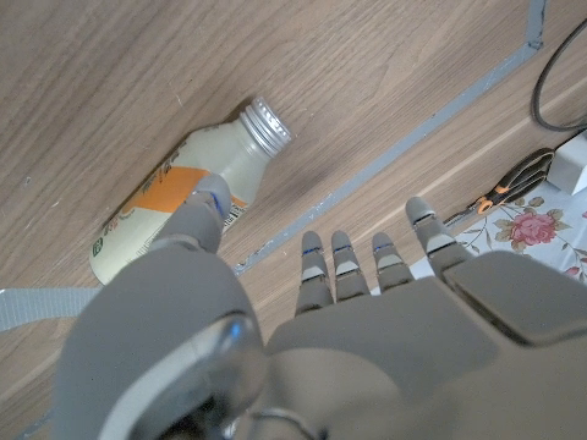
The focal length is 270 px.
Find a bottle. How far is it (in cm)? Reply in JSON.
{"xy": [229, 150], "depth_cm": 19.0}
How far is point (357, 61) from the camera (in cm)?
22.6
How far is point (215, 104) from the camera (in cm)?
21.2
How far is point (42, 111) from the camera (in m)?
0.179
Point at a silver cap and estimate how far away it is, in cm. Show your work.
Location: (264, 126)
Edge pixels: (252, 137), (276, 117)
Span in the image = √((276 - 252)² + (137 - 117)²) = 31 px
Physical span ≈ 2.1 cm
Distance from the camera = focal length · physical span / span in the image = 270 · 2.1 / 31 = 18.3 cm
